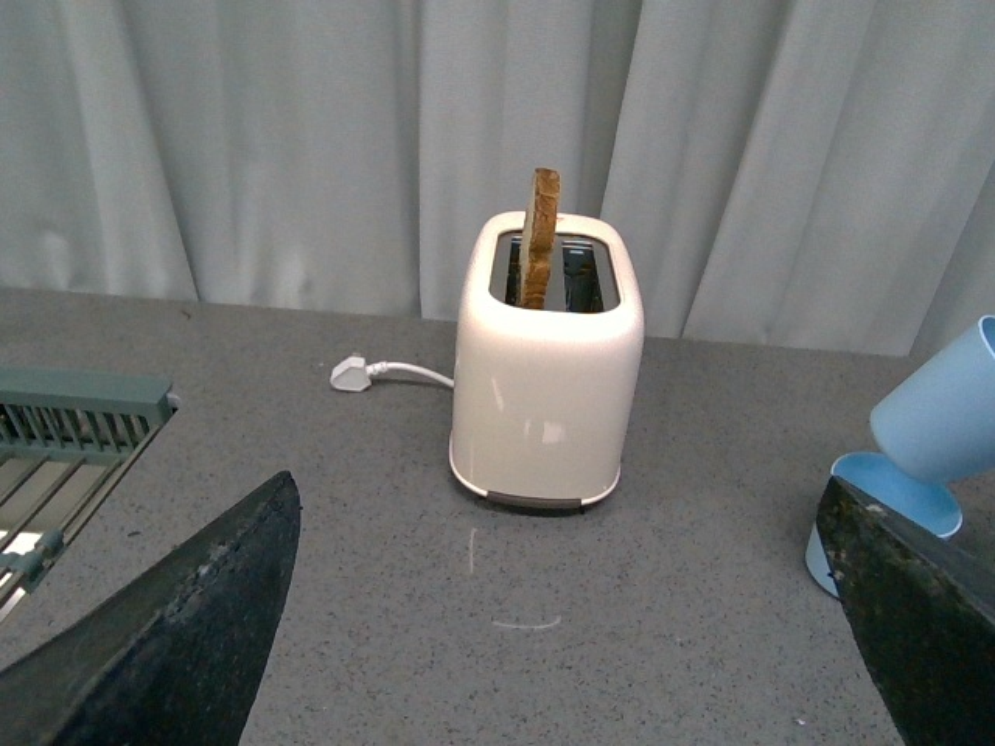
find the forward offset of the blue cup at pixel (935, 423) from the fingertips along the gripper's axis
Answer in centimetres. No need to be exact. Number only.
23

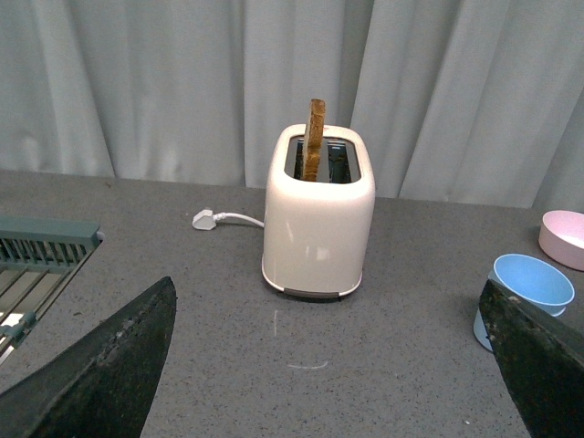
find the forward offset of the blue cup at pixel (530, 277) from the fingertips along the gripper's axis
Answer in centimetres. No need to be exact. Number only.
26

